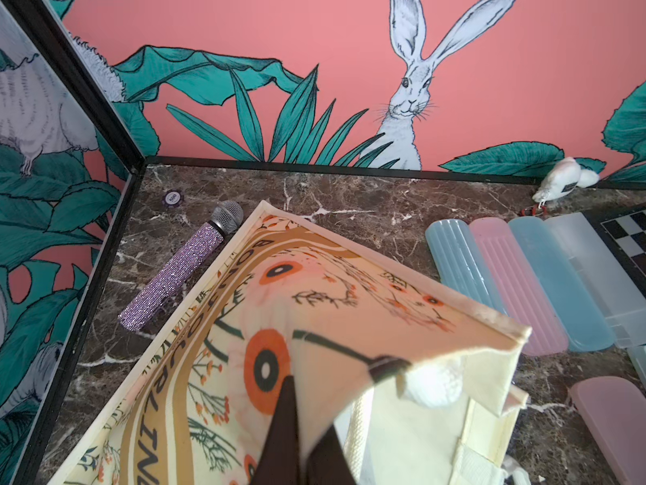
Q: How far is it from the glittery purple microphone at column 177, row 272 over to the point at column 258, row 95?
a. 46.4 cm b. 30.3 cm c. 13.0 cm d. 19.8 cm
A: b. 30.3 cm
Q: For the point at column 531, row 155 and the glittery purple microphone at column 177, row 272, whose distance to the camera is larger?
a. the point at column 531, row 155 b. the glittery purple microphone at column 177, row 272
A: a. the point at column 531, row 155
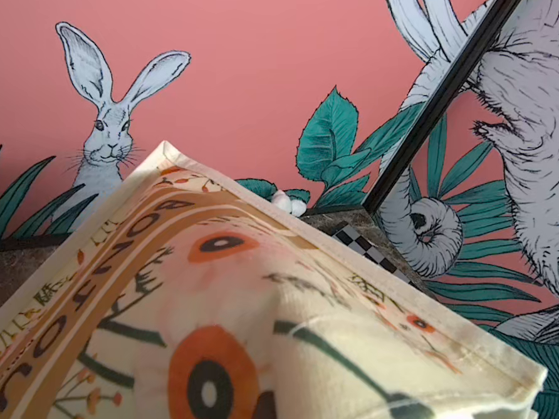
Q: How far is it from the point at column 362, row 123 over to the point at column 451, row 141?
a. 33.0 cm b. 50.5 cm c. 21.6 cm
A: c. 21.6 cm
Q: For the point at column 451, row 141 and the point at column 252, row 113, whose distance to the camera is larger?
a. the point at column 451, row 141 b. the point at column 252, row 113
A: a. the point at column 451, row 141
